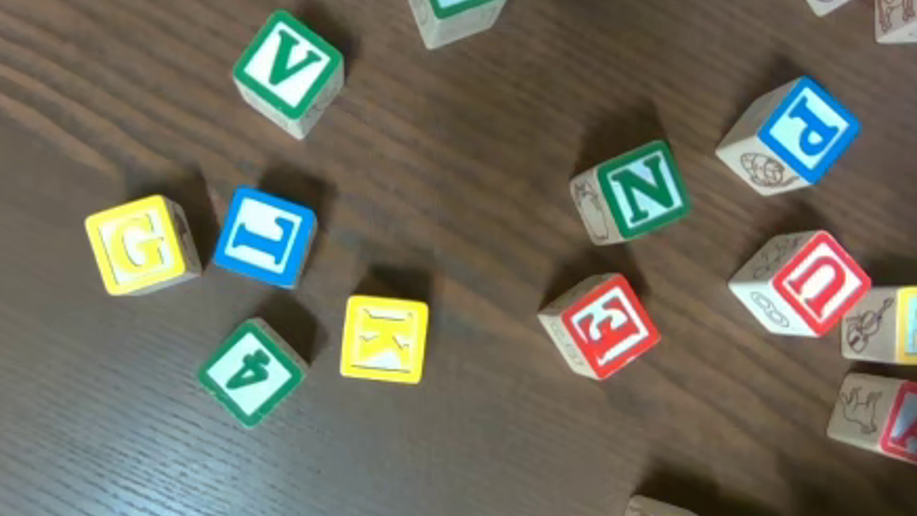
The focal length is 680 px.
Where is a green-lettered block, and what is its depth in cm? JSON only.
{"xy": [252, 374], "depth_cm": 25.1}
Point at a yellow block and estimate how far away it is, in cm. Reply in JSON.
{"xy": [382, 321], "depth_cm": 25.1}
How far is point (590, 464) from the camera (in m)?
0.288
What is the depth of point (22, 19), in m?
0.270
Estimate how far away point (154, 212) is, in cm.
24.7
